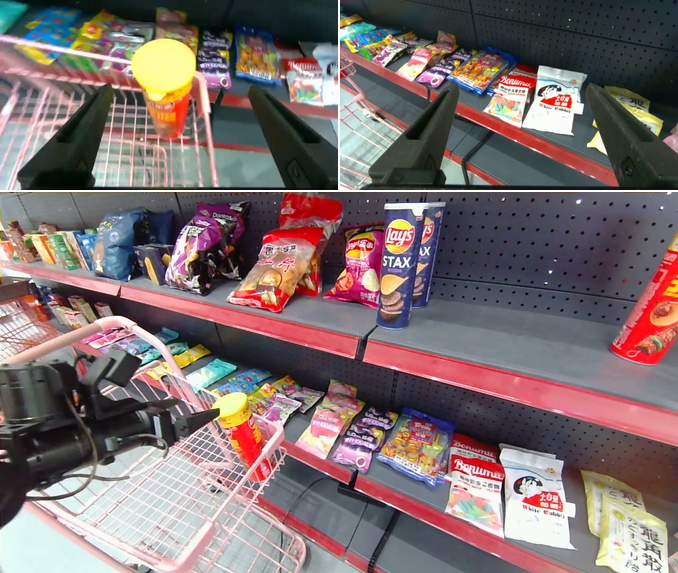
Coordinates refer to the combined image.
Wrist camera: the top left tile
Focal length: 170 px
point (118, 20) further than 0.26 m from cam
Yes
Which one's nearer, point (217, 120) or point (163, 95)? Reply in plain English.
That would be point (163, 95).
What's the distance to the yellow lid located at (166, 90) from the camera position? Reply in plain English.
Depth: 0.187 m.
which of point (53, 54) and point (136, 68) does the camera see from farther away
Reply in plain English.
Point (53, 54) is farther.
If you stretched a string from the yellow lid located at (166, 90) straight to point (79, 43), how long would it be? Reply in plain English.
It comes to 0.479 m.
